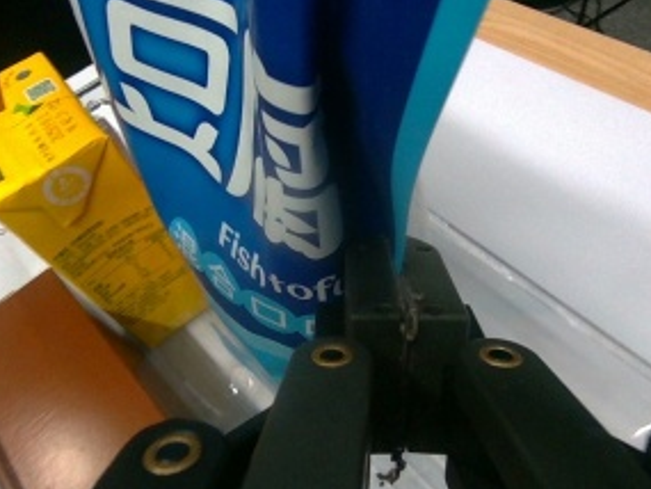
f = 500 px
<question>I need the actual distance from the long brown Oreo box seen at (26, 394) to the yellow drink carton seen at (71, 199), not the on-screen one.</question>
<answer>6.7 centimeters.</answer>
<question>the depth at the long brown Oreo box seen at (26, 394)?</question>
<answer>16.6 centimeters.</answer>
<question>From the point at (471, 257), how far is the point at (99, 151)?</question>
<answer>16.8 centimeters.</answer>
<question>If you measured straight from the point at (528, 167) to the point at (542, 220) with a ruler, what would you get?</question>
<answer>3.6 centimeters.</answer>
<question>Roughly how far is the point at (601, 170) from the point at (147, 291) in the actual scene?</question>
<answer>23.4 centimeters.</answer>
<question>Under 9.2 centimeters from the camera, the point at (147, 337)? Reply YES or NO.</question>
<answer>NO.</answer>
